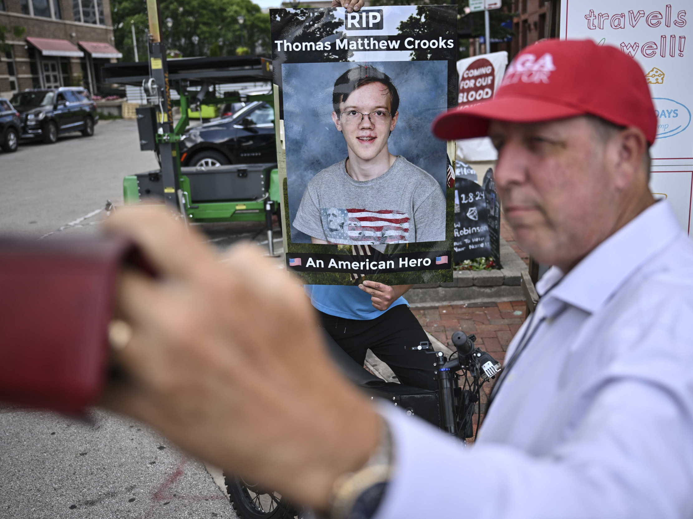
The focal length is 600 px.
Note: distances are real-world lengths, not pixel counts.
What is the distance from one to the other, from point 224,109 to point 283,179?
13.8 meters

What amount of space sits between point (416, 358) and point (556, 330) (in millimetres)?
1946

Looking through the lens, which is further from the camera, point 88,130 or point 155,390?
point 88,130

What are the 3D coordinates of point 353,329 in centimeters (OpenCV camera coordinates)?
(3, 37, 312)

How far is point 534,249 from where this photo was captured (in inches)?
44.2

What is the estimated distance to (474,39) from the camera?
26.3 metres

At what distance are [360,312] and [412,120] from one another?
1.04 meters

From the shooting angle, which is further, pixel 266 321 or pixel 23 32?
pixel 23 32

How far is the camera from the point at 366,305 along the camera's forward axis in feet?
10.4

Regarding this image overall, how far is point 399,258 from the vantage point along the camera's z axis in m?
3.14

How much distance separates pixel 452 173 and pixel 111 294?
2.78 meters

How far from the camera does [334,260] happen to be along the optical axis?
10.4ft

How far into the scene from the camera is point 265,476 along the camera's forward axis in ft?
2.01

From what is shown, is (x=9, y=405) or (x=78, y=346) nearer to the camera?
(x=78, y=346)

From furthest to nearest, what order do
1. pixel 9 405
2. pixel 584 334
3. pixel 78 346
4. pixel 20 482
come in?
pixel 9 405, pixel 20 482, pixel 584 334, pixel 78 346

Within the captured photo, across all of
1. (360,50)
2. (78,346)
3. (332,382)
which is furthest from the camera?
(360,50)

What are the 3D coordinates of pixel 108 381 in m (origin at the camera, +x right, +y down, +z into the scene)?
(-0.23, 0.12, 0.58)

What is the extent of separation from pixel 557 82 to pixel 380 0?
2370 cm

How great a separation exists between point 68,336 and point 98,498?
3.41 metres

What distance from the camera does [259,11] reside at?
240 feet

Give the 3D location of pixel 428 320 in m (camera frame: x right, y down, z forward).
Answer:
(0.78, 0.59, 5.72)

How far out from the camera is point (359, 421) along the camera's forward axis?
2.16 feet

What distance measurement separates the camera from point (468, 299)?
6101 mm
